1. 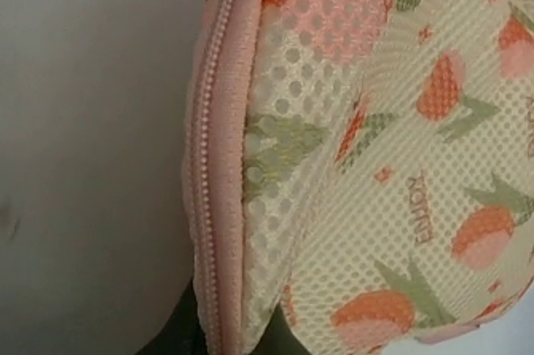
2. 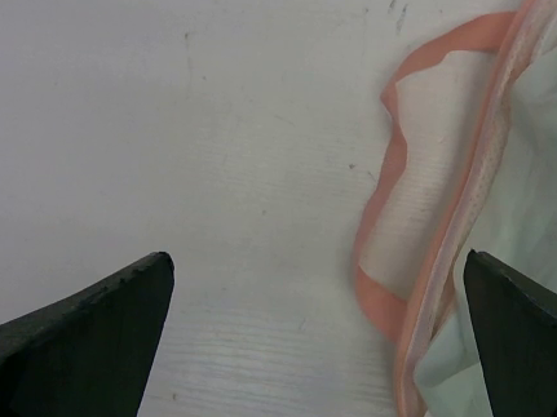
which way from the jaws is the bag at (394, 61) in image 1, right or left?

right

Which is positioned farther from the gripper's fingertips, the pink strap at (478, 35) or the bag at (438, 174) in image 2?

pink strap

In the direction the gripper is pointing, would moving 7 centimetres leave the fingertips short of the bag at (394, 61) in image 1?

No

